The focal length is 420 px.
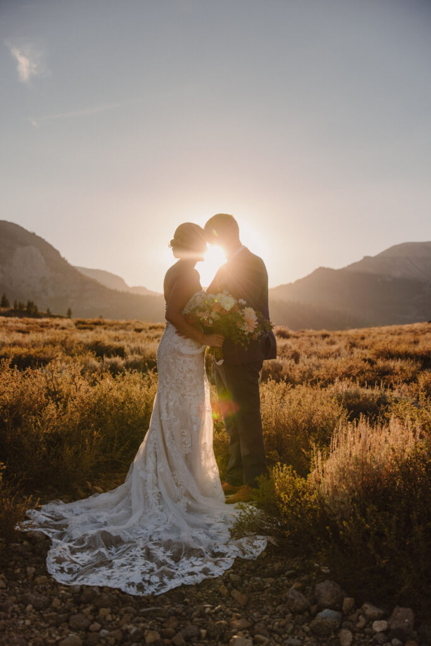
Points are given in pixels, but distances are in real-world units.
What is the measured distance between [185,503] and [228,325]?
1.64 meters

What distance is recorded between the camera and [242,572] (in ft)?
9.97

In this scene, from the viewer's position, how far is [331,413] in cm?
539

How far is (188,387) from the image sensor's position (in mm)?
4031

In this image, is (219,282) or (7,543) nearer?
(7,543)

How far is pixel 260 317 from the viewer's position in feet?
13.2

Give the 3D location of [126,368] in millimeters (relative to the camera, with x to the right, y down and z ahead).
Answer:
(-2197, 1114, 10391)

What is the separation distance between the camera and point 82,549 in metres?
3.21

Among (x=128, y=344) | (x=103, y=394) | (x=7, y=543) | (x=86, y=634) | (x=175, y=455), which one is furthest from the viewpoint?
(x=128, y=344)

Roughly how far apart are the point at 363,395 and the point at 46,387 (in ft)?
16.5

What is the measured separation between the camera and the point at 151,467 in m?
3.87

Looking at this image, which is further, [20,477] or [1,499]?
[20,477]

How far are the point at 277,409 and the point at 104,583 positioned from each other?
313 centimetres

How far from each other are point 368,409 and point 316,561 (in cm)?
450

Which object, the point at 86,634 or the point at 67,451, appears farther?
the point at 67,451

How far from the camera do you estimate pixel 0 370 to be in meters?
4.95

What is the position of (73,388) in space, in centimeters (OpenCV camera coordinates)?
(-174, 81, 516)

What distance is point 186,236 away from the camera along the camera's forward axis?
153 inches

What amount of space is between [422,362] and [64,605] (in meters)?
11.3

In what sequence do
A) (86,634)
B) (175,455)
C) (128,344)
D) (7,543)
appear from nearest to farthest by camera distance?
(86,634), (7,543), (175,455), (128,344)

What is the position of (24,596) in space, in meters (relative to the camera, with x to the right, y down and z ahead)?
(-1.17, 1.67, 2.58)

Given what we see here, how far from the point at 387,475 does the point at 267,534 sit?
1016mm

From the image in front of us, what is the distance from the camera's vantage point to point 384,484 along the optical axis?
9.27ft
